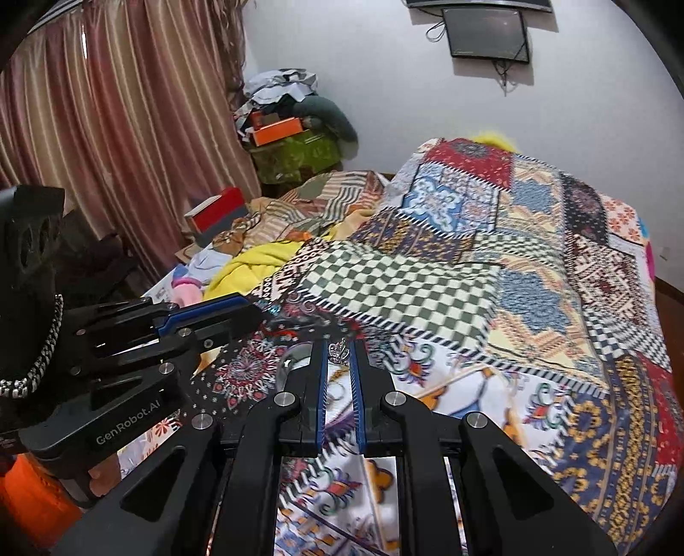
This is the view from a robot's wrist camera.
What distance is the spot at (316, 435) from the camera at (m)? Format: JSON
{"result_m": 0.070}
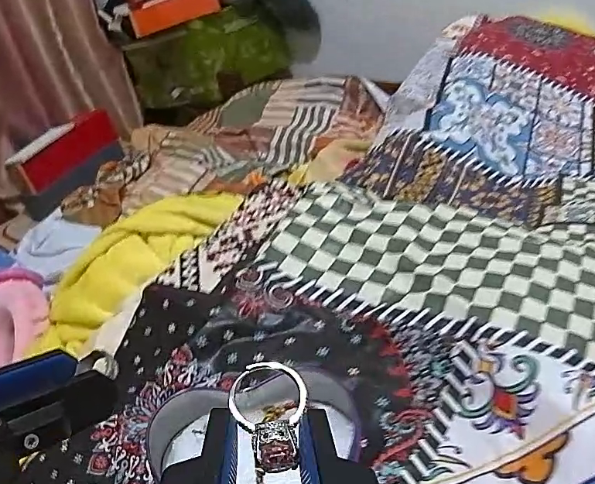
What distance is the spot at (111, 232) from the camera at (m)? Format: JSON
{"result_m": 0.496}
